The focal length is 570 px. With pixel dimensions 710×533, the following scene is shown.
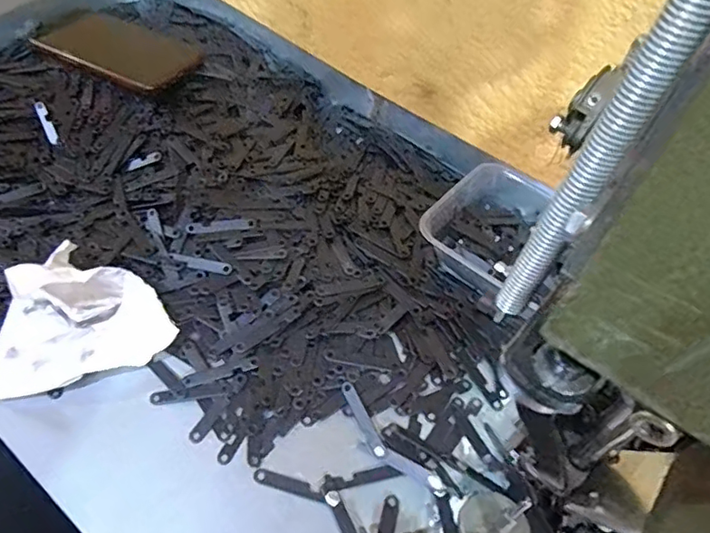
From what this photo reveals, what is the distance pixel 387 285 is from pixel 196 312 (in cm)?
13.9

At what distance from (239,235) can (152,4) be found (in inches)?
13.90

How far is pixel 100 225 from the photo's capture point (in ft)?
1.414

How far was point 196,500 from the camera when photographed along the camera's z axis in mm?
332

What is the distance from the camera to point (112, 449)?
1.120 ft

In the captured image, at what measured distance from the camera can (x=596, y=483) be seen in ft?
0.790

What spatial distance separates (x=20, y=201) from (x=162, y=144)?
0.396 ft

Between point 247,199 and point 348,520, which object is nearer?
point 348,520

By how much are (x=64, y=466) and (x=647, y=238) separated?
337 mm

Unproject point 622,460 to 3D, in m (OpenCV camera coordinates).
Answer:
(0.109, 0.079, 0.242)

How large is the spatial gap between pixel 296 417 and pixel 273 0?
1617 mm

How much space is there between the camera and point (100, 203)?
445mm

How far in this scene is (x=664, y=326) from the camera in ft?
0.412

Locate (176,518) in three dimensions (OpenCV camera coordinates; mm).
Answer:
(-103, 145, 325)

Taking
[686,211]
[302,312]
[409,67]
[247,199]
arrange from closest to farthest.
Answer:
1. [686,211]
2. [302,312]
3. [247,199]
4. [409,67]

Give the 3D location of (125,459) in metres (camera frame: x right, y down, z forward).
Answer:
(-0.139, 0.116, 0.339)

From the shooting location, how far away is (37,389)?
1.156ft

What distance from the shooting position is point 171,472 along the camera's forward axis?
0.339 metres

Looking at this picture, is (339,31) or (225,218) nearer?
(225,218)

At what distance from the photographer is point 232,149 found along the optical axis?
47.9cm

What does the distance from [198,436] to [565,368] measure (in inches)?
9.86

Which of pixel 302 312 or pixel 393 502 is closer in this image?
pixel 393 502

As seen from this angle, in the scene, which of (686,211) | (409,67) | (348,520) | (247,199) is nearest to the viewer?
(686,211)
